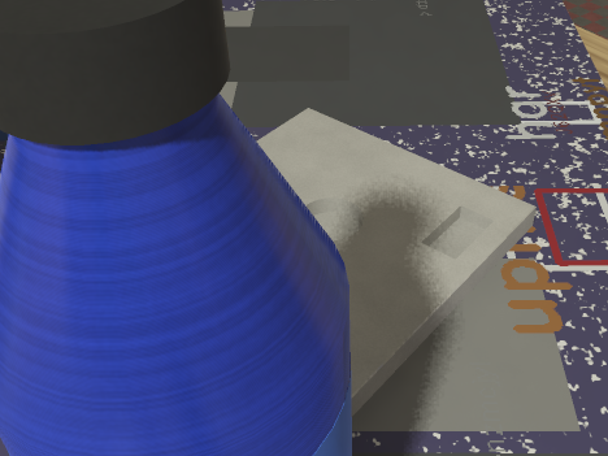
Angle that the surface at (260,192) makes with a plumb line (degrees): 26
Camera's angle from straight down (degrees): 49
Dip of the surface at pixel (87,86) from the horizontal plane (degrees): 90
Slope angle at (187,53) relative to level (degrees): 90
